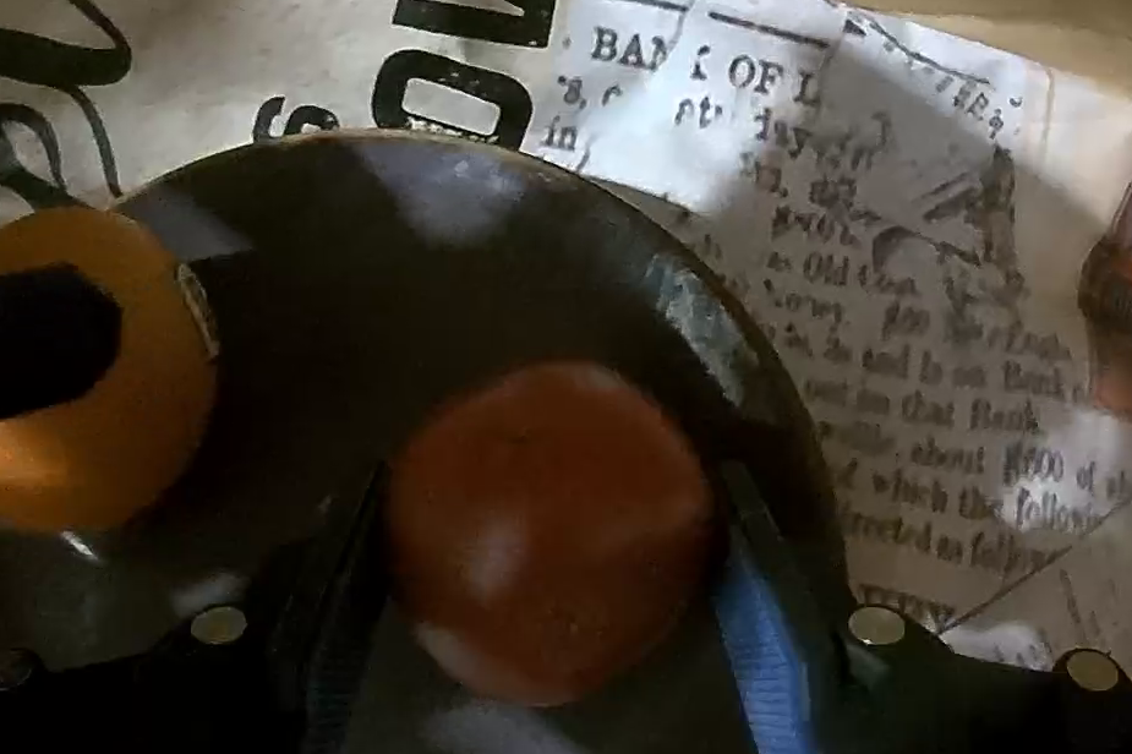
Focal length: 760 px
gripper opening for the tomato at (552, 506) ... 46 millimetres.
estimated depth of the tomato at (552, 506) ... 94 millimetres.
